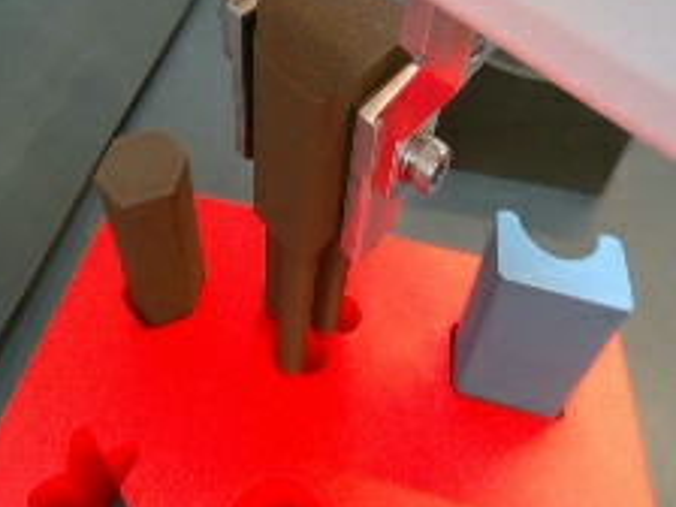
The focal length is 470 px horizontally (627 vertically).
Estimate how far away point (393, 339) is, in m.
0.191
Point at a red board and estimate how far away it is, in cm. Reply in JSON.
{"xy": [424, 505], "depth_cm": 15.8}
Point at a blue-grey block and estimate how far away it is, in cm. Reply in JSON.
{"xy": [532, 324], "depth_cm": 14.9}
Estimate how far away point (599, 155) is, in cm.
28.8
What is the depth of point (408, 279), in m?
0.206
